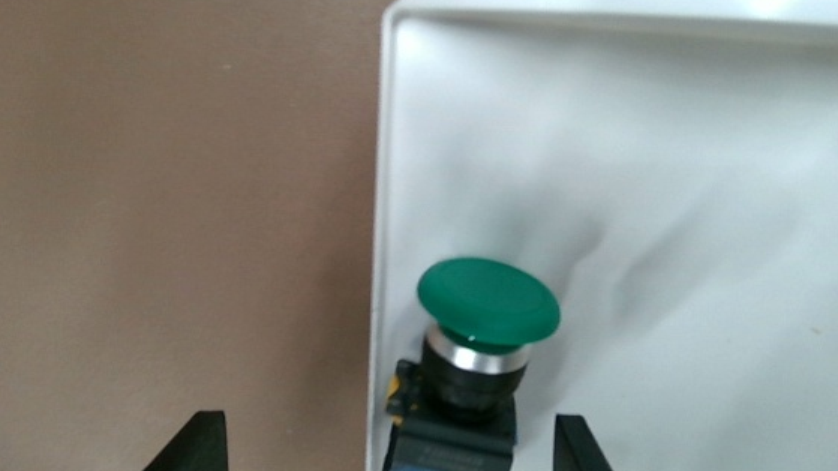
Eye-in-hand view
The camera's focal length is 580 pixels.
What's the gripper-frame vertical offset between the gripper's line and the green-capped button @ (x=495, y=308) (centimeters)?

3.7 cm up

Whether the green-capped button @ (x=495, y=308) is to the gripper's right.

yes

